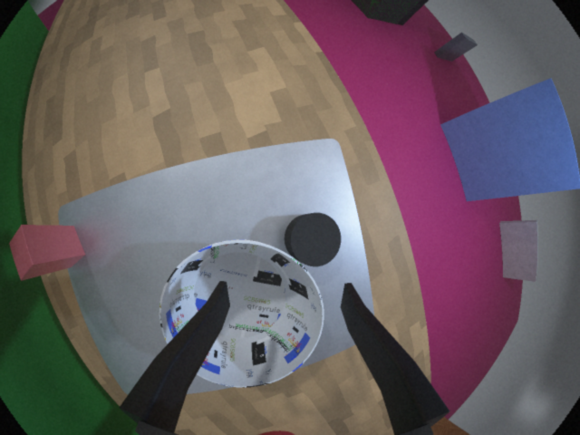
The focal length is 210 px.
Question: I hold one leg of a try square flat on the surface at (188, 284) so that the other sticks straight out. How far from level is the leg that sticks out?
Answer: 24°

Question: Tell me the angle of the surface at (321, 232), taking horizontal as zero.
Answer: 0°

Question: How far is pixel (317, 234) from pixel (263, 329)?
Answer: 0.134 meters

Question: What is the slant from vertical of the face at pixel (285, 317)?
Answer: 28°

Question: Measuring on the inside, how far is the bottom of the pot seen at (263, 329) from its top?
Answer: 0.073 meters

